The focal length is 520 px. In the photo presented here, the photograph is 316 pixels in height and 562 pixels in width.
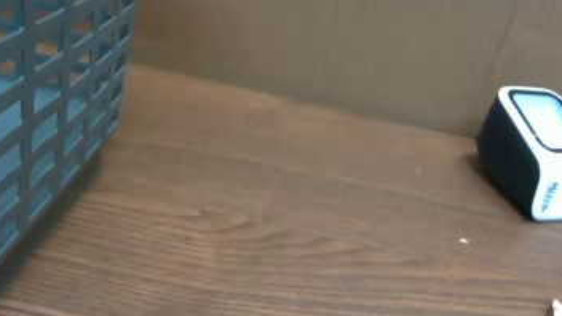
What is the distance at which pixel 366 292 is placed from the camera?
354 millimetres

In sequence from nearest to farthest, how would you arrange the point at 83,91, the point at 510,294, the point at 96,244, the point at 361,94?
the point at 83,91 → the point at 96,244 → the point at 510,294 → the point at 361,94

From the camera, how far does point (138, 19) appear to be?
2.040 feet

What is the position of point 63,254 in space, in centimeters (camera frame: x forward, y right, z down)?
(33.9, -13.9, 6.2)

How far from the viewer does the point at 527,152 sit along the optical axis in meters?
0.47

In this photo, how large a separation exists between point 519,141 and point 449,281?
17.6cm

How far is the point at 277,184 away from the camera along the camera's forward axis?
0.45 meters

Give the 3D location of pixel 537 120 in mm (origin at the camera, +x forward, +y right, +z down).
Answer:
(487, 249, -36)

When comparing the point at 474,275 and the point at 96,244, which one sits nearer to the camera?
the point at 96,244

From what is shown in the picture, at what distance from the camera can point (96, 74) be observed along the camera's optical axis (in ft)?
1.07

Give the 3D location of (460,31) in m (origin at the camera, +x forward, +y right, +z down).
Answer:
(0.565, 0.199, -0.140)

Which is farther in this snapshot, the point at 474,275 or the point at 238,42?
the point at 238,42

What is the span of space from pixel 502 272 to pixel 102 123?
32.1cm

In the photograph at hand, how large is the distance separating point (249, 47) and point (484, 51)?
0.878 feet

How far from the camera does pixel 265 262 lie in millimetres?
364

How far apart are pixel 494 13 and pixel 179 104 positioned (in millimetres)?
352

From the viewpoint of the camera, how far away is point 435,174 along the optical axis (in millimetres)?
519

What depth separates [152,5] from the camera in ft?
2.00

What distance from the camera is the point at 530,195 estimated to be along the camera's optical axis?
18.28 inches

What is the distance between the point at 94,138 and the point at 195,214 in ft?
0.30

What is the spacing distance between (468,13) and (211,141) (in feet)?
1.01

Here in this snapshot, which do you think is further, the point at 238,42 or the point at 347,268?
the point at 238,42

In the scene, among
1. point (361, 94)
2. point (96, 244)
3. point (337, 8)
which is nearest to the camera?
point (96, 244)
